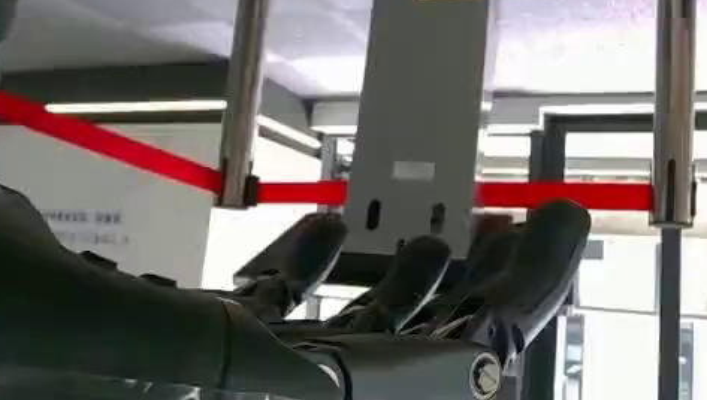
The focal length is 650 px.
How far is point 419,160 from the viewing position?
39.42 inches

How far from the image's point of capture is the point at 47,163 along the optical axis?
3480 mm

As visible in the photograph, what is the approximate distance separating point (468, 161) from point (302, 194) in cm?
44.2

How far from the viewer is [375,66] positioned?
1.060 metres

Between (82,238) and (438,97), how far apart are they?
2.752 metres

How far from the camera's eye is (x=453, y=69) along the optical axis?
3.349ft

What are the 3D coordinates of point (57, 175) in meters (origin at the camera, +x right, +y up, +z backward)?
(-1.483, 0.130, -3.442)

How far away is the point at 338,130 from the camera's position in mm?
3714

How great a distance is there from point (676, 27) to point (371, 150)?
529 millimetres

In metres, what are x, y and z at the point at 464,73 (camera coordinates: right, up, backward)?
(0.178, 0.202, -1.014)

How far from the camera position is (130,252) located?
320.4 cm

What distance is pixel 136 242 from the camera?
10.492 ft

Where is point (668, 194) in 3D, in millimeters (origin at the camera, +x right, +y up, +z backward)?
(489, 7, -955)

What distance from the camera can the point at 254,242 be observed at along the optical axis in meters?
3.346

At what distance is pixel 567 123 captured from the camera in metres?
3.210
